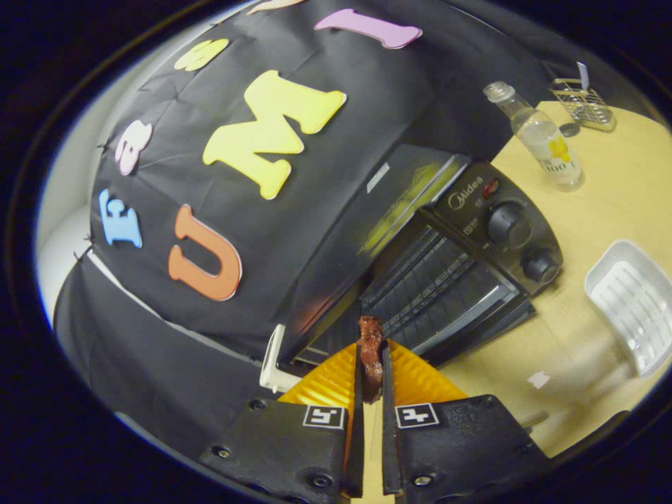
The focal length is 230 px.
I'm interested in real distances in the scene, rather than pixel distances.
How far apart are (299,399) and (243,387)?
0.88m

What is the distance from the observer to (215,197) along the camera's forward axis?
1.796 ft

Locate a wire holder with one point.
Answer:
(583, 102)

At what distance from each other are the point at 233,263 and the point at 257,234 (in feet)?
0.46

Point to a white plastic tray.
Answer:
(639, 308)

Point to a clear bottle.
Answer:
(538, 137)

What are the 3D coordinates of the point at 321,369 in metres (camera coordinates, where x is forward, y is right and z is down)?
(0.101, -0.010, 0.069)

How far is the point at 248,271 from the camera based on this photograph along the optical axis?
642mm

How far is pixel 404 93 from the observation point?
379 mm

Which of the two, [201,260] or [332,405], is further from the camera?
[201,260]

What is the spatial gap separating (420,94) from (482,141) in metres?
0.21

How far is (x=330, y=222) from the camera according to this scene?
558 millimetres

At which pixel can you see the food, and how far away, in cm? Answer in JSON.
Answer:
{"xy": [369, 332], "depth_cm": 13.5}

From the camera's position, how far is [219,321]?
75.5 centimetres

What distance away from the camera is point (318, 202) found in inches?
21.25

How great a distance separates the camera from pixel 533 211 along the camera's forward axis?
0.417 feet

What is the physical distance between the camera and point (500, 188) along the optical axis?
12.0 cm

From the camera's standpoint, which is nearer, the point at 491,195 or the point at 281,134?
the point at 491,195

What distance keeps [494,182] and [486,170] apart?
0.01 metres

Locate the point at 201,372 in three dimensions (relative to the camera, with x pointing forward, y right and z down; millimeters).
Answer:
(633, -553, 513)

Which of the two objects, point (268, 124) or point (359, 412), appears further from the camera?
point (268, 124)
